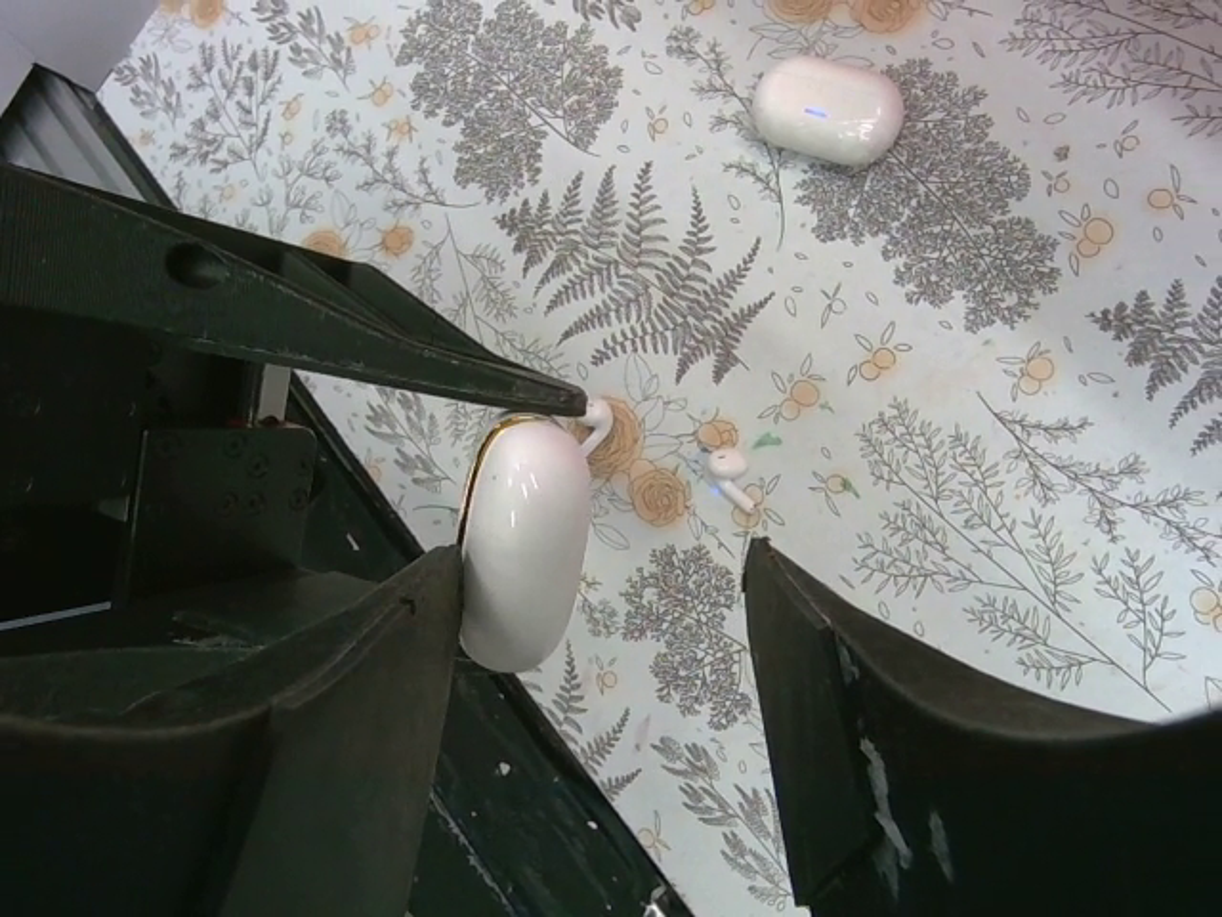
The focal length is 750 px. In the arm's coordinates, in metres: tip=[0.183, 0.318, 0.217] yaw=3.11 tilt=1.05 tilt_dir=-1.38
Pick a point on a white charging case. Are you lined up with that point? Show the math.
White charging case: at (825, 109)
Going straight down, the gripper lands at: (773, 566)
Offset right in the picture ~ 0.033 m
Offset up in the picture ~ 0.195 m
Picture right, in the arm's axes = (cos(yaw), sin(yaw)) = (cos(3.11), sin(3.11)) = (-1.000, 0.032)
Picture up, in the arm's axes = (-sin(yaw), cos(yaw)) = (-0.032, -1.000)
Move = offset right * picture right + offset up * picture up = 0.033 * (-1.000, 0.032) + 0.195 * (-0.032, -1.000) = (-0.039, -0.194) m
Goal = tip + move = (0.183, 0.318) + (-0.039, -0.194) = (0.144, 0.124) m
Distance to move = sqrt((-0.039)**2 + (-0.194)**2) = 0.198 m
Lined up (within 0.02 m)? 0.198 >= 0.02, so no
